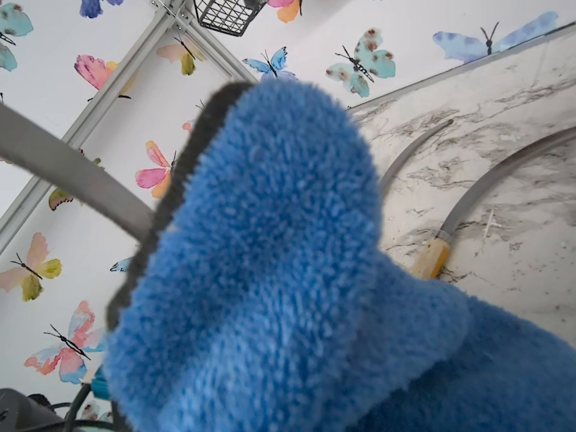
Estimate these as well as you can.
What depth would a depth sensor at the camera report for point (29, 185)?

51.6 centimeters

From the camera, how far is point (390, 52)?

55.1 centimeters

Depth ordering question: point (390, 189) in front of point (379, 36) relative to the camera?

yes

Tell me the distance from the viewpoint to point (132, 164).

65.9 centimeters

